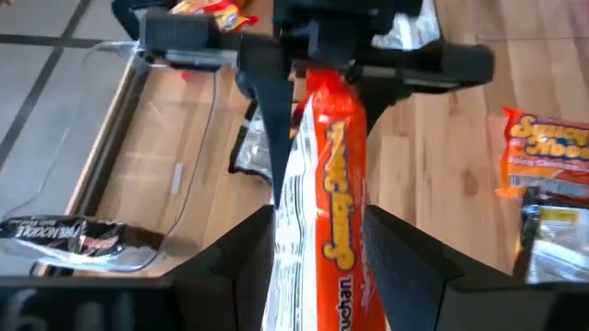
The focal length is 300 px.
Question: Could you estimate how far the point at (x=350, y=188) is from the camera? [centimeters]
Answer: About 11.9 cm.

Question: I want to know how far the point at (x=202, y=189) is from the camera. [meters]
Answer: About 0.391 m.

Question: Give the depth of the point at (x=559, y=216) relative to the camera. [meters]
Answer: About 0.308 m.

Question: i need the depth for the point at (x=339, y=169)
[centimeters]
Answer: About 11.9 cm.

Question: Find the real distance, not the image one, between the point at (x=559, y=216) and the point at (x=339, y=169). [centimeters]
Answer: About 32.3 cm.

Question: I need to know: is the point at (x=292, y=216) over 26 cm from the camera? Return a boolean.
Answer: False

